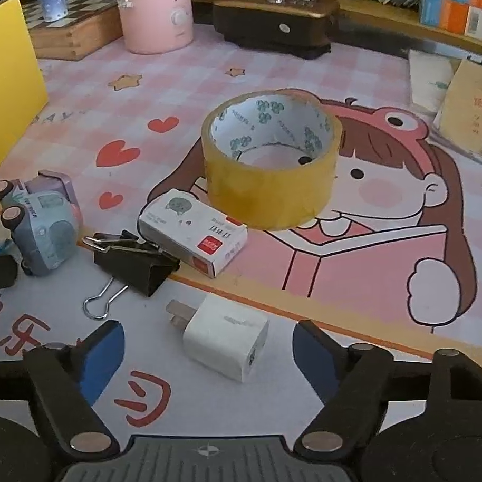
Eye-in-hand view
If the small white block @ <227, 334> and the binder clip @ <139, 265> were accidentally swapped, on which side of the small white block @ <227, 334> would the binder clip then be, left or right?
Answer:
Right.
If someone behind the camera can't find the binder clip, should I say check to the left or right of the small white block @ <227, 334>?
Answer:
Left.
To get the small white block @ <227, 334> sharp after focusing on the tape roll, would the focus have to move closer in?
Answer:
Yes.
